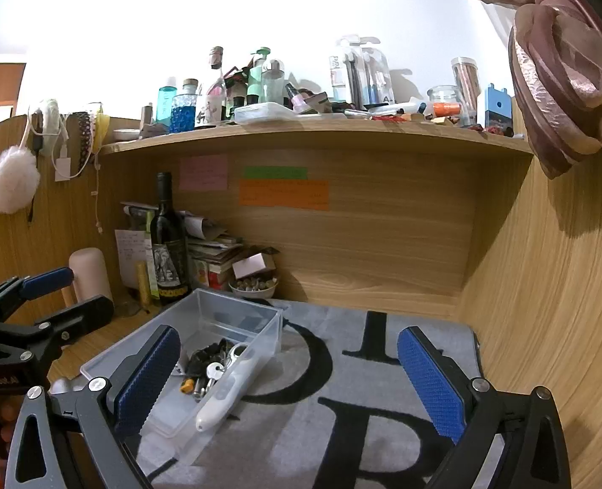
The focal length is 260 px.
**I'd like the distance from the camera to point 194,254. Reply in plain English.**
20.2 in from the camera.

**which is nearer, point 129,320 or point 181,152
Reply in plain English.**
Point 129,320, it seems.

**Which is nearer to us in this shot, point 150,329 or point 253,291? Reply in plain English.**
Going with point 150,329.

